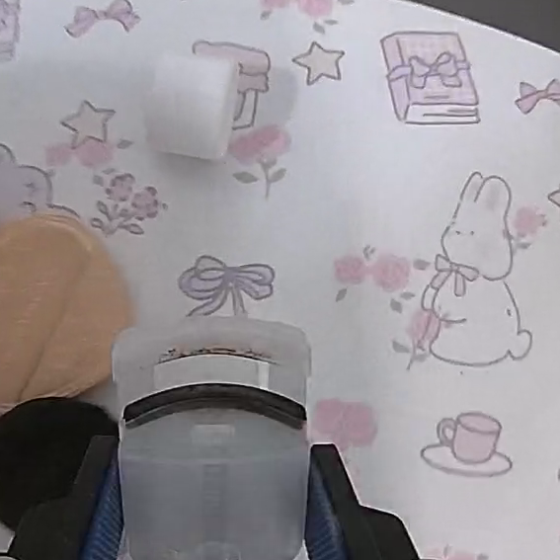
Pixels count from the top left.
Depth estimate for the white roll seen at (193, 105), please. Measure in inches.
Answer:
7.6 in.
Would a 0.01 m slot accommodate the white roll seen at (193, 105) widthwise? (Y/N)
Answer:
N.
